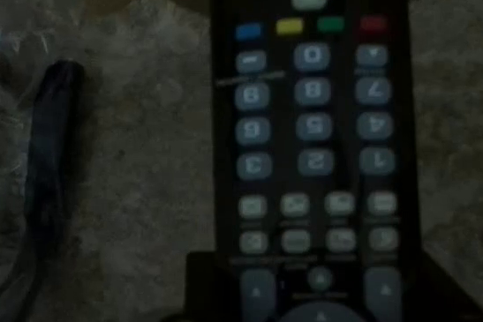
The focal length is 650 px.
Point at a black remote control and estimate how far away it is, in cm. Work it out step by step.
Position in the image: (309, 19)
Opposite edges: (215, 184), (416, 178)
Size in the image = sqrt((416 - 215)^2 + (184 - 178)^2) = 201 px
Actual size: about 4.6 cm
Depth = focal length * actual size / size in the image = 650 * 4.6 / 201 = 14.9 cm
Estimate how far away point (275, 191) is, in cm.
15.0
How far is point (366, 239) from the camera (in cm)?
14.6
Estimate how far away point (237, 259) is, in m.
0.150
